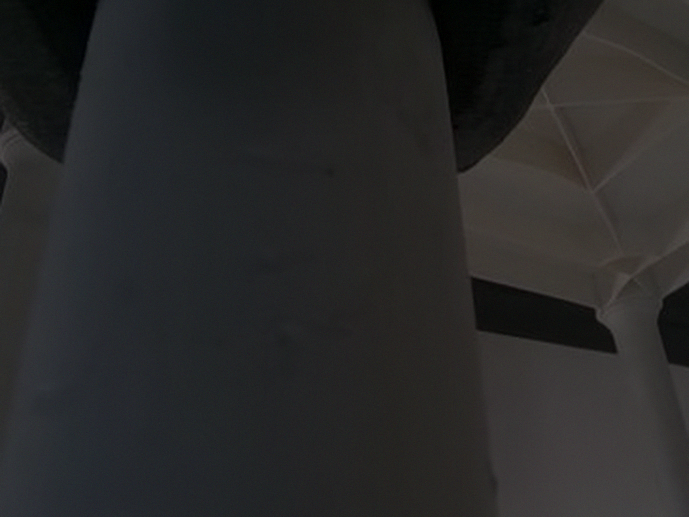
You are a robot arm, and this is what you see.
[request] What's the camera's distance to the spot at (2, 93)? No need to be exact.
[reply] Depth: 7 centimeters.
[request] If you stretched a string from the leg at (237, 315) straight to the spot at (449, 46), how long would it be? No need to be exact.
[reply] My estimate is 3 centimeters.
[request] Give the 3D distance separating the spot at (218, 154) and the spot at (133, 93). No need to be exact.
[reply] Best guess: 1 centimeter.
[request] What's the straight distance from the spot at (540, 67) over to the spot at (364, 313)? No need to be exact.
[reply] It's about 3 centimeters.
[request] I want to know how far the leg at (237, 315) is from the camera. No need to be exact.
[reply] About 5 centimeters.
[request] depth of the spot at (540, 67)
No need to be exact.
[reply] 7 centimeters.
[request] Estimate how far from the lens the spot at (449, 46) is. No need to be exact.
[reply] 7 centimeters or so.
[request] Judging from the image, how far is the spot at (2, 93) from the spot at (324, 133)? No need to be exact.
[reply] That's roughly 3 centimeters.
